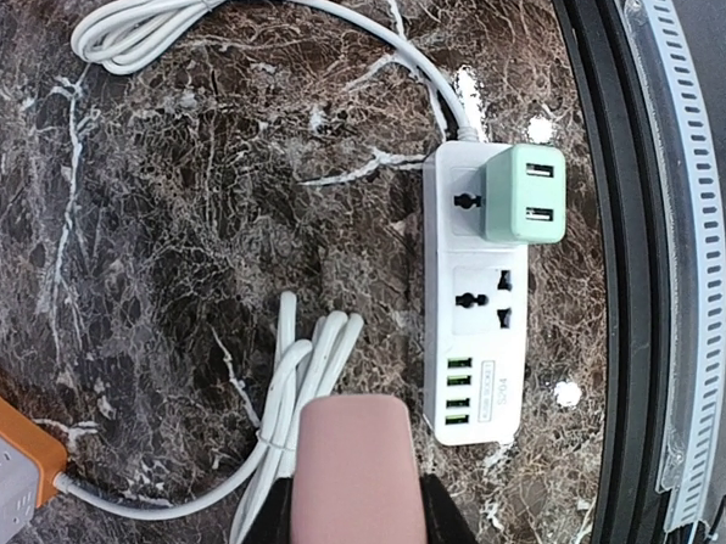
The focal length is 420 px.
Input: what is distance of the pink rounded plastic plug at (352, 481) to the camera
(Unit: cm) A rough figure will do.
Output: approx. 8 centimeters
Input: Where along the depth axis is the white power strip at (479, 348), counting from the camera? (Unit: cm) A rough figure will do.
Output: approx. 20 centimeters
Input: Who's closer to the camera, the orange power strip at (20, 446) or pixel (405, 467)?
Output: pixel (405, 467)
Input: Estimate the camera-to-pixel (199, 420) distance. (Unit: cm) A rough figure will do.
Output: approx. 23 centimeters
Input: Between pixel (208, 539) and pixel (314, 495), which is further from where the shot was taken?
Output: pixel (208, 539)
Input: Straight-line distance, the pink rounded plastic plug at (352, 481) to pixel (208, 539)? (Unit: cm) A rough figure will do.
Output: approx. 24 centimeters
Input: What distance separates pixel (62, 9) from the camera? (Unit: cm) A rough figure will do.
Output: approx. 21 centimeters
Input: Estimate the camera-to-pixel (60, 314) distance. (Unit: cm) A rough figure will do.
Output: approx. 22 centimeters
